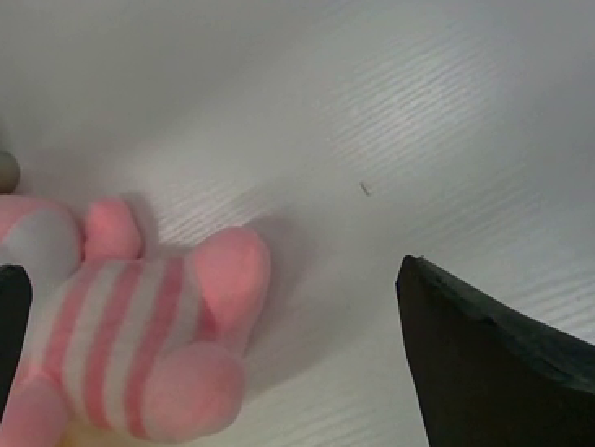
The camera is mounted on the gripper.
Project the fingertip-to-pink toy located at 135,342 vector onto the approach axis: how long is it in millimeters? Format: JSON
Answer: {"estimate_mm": 39}
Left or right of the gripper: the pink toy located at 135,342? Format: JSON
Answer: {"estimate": "left"}
